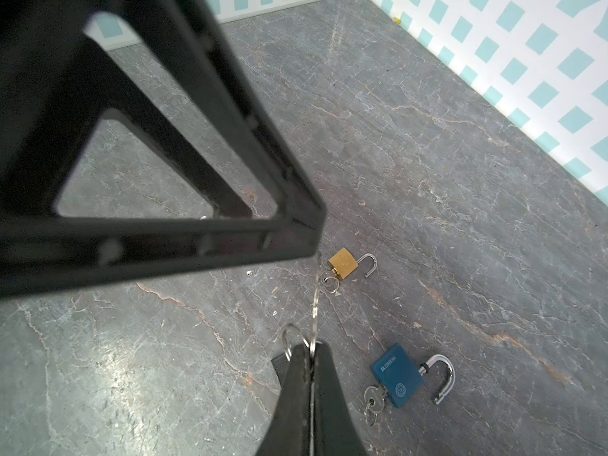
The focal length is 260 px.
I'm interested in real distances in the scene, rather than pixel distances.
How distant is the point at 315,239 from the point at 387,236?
0.836 feet

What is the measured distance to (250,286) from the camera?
0.266 m

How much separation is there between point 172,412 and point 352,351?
16.2 centimetres

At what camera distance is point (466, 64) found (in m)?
0.477

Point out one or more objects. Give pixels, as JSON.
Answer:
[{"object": "ring", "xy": [293, 338]}, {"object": "small silver key", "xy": [314, 303]}]

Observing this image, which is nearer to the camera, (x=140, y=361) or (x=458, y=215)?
(x=140, y=361)

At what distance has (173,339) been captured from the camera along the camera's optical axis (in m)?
0.239

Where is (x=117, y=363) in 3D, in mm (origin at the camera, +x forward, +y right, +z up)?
(227, -159, -108)

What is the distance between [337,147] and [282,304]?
0.696 feet

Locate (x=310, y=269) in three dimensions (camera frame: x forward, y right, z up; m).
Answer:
(0.280, 0.007, -0.042)

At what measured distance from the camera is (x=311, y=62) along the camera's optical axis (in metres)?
0.422

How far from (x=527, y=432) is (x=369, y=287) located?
0.189 m

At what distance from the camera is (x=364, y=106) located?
395mm

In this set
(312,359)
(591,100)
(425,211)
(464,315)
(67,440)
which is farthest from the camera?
(591,100)

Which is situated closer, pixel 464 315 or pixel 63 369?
pixel 63 369

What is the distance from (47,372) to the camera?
8.64 inches

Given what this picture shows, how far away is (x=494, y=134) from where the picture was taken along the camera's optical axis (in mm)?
405

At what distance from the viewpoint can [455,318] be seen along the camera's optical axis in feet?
0.911
